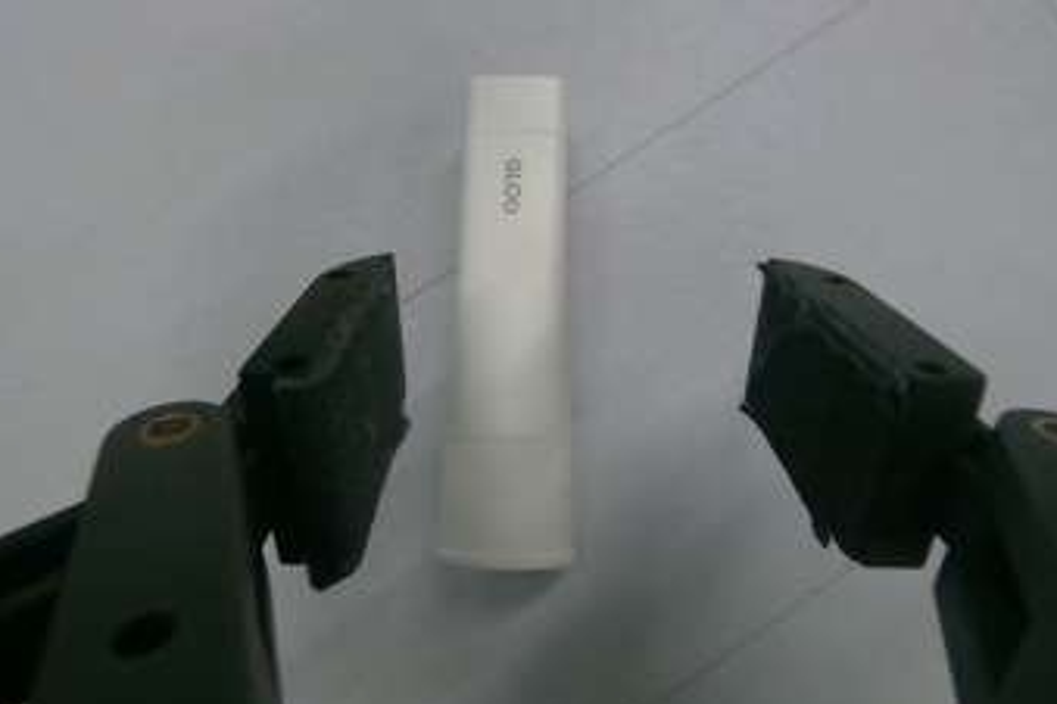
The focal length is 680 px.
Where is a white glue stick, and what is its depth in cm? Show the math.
Pixel: (506, 322)
Endpoints: (505, 76), (505, 568)
Apparent size = 568 - 76 = 492 px
True size: about 8.9 cm
Depth = focal length * true size / apparent size = 680 * 8.9 / 492 = 12.3 cm
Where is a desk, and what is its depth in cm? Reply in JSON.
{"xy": [107, 160], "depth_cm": 14.7}
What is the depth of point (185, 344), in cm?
14.2
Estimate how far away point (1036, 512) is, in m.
0.064
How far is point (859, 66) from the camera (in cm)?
14.2
